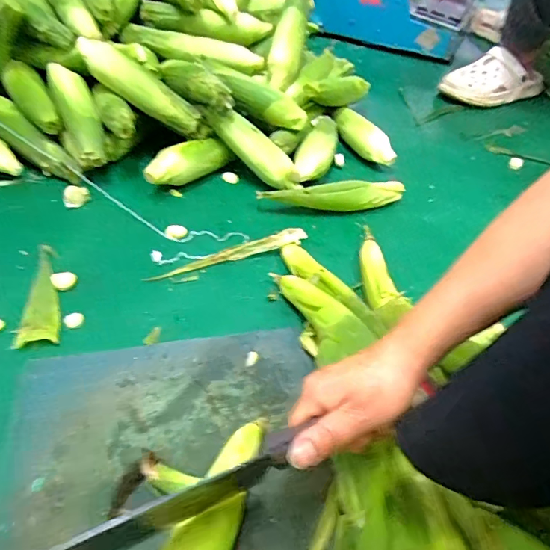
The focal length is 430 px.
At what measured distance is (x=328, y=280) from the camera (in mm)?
566

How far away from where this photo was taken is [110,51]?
0.715 metres

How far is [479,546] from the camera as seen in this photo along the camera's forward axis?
32.1 cm

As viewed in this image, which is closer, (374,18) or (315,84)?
(315,84)

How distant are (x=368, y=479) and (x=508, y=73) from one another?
109.2cm

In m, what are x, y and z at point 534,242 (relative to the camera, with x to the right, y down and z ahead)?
(0.182, -0.023, 0.303)

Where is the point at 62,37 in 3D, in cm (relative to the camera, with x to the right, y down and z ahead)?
(-36.4, -40.6, 74.1)

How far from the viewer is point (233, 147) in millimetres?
746

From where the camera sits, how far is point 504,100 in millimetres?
1067

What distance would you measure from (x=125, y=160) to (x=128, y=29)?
0.253 m

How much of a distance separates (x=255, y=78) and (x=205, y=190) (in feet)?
0.874

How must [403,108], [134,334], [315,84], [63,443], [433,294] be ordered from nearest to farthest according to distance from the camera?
1. [433,294]
2. [63,443]
3. [134,334]
4. [315,84]
5. [403,108]

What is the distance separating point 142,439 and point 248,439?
10.6 cm

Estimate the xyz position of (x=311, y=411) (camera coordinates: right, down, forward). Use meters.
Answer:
(0.027, 0.102, 0.324)

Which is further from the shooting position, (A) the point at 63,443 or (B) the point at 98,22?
(B) the point at 98,22

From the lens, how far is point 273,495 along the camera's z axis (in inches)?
15.10

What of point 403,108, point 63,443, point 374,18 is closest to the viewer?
point 63,443

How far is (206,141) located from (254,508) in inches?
22.36

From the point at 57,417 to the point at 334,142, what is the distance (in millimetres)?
629

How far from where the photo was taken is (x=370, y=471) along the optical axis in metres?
0.364

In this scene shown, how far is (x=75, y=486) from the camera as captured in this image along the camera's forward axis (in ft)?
1.261

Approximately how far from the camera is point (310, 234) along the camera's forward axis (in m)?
0.679
